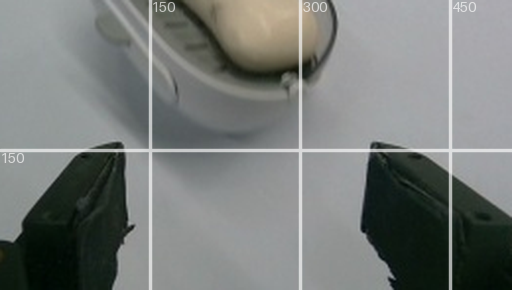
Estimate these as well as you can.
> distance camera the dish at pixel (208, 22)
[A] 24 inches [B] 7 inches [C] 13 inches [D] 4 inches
[B]
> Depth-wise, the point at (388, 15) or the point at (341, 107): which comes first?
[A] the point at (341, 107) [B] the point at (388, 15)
[A]
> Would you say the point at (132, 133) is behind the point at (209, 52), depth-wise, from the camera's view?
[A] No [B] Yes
[B]
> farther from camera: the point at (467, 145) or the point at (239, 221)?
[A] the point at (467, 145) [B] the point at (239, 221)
[A]
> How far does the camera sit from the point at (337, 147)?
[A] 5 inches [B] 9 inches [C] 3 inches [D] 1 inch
[B]
